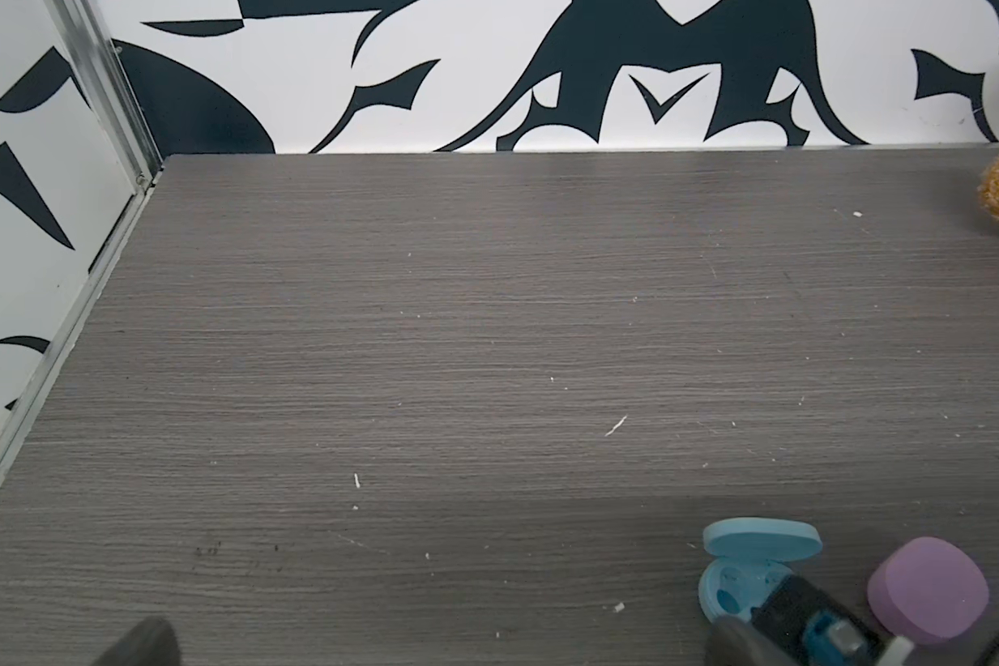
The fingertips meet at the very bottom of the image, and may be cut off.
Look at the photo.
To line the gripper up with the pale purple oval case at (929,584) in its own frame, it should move 27.2 cm right and 15.4 cm down.
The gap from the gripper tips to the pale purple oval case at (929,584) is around 34.4 cm.
